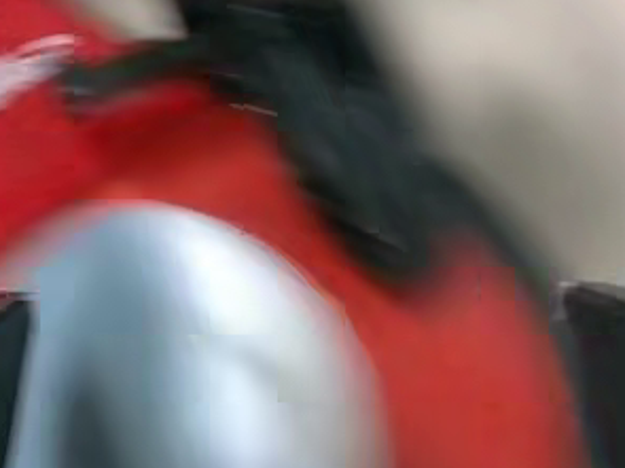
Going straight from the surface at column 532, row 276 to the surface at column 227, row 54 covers 93 mm.
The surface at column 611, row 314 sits 99 mm from the camera.
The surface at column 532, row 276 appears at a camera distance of 217 mm.
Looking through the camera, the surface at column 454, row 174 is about 219 mm away.
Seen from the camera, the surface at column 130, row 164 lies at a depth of 205 mm.
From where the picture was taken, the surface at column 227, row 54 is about 200 mm away.
